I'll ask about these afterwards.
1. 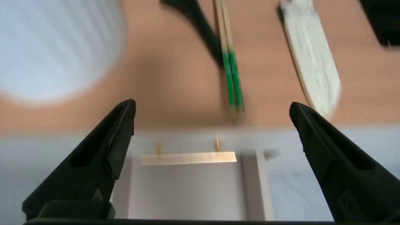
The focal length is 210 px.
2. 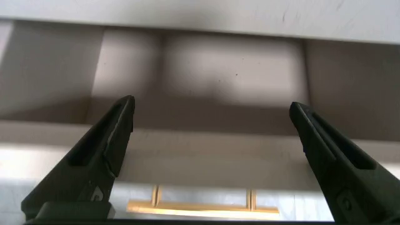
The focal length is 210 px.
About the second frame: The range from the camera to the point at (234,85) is 12.5 inches.
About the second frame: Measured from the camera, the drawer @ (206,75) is 12.5 inches away.
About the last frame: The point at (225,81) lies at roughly 12.5 inches from the camera.
